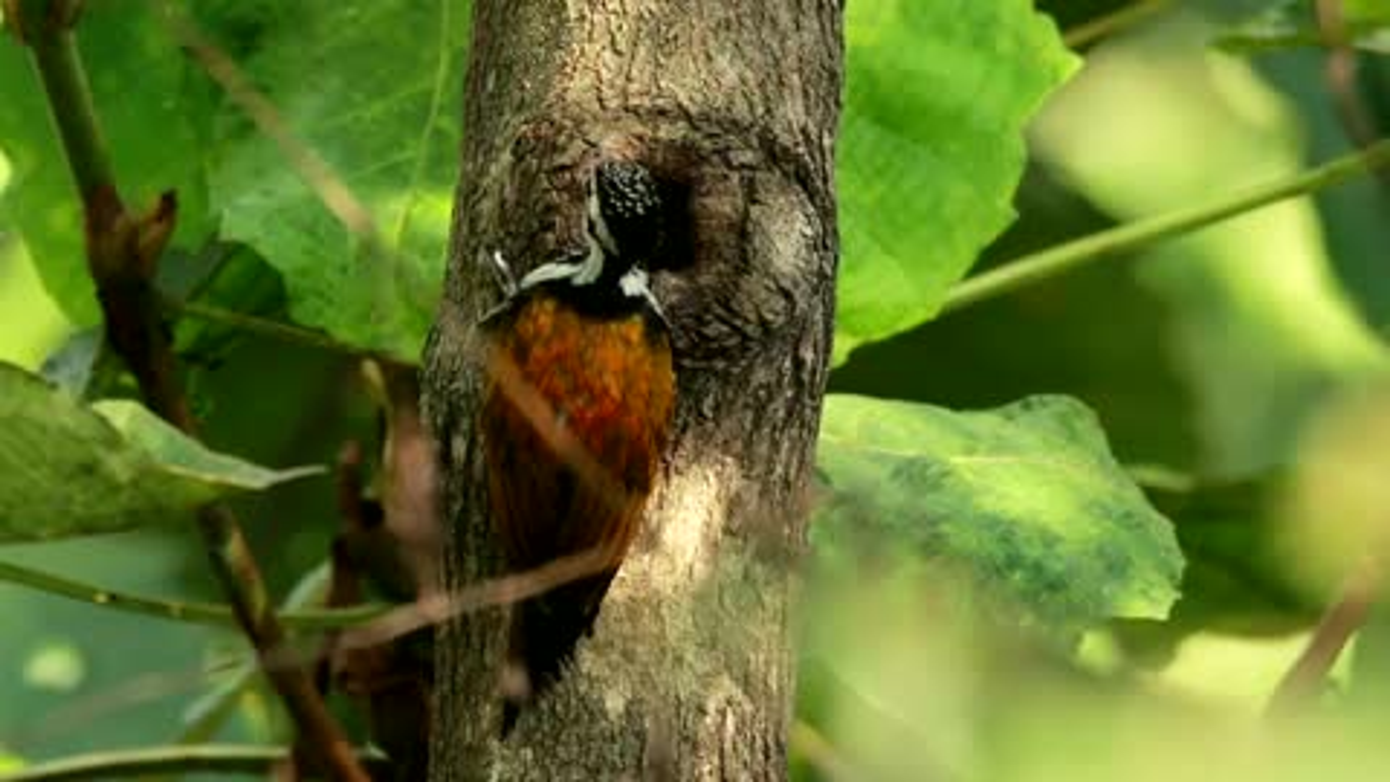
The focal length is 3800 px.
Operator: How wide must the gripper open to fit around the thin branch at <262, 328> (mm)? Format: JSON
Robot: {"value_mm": 7}
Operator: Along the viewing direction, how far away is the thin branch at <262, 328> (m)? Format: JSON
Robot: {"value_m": 1.827}
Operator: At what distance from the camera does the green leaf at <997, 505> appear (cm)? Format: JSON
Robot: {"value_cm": 165.5}
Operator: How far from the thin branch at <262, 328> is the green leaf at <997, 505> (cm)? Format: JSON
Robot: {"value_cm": 38.9}
